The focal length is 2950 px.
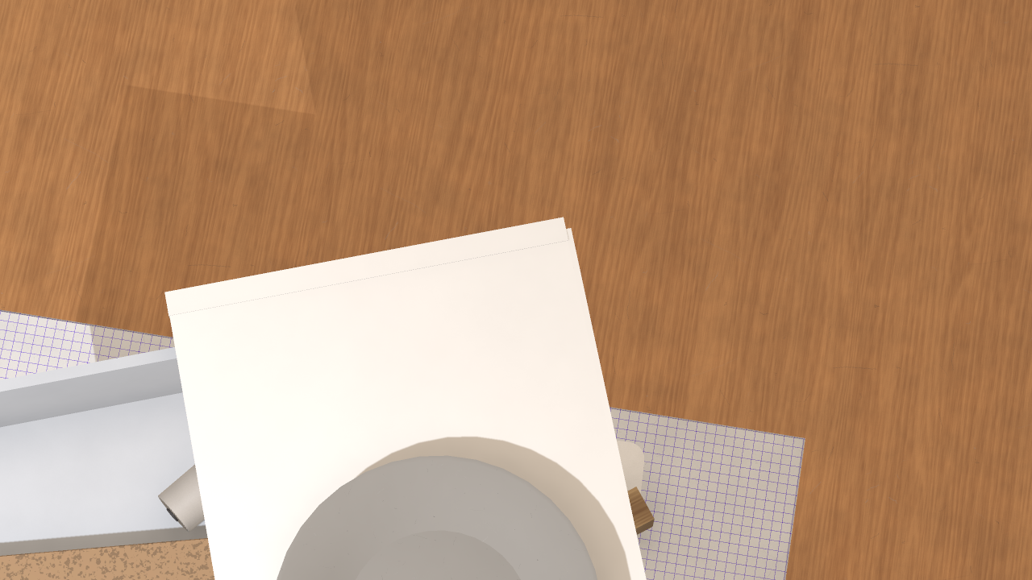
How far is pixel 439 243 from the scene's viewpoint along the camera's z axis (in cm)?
196.1

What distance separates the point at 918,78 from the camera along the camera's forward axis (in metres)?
3.30

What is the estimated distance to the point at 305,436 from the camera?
1.92 metres

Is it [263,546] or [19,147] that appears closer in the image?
[263,546]

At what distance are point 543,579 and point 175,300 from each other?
30.7 cm

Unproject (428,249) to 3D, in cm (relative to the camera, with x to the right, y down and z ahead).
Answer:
(-5.8, -2.7, 196.0)

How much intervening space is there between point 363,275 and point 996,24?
1538mm

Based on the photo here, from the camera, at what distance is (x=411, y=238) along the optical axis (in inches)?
127.88

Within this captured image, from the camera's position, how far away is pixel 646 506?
2.42 meters

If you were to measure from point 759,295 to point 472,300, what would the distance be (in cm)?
131.4

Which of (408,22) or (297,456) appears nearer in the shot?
(297,456)

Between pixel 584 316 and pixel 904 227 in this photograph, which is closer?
pixel 584 316

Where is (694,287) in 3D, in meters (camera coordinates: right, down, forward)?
(0.196, -0.002, 3.233)

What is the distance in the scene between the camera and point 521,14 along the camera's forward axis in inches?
130.86

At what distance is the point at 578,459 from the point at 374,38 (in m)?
1.46

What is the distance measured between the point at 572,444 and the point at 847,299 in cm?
135.0

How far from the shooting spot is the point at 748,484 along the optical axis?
2.46 m

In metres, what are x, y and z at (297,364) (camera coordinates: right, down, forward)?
(-0.143, 0.049, 1.937)

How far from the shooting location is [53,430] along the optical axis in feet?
6.74

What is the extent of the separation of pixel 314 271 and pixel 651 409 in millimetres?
1278

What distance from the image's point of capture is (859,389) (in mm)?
3200
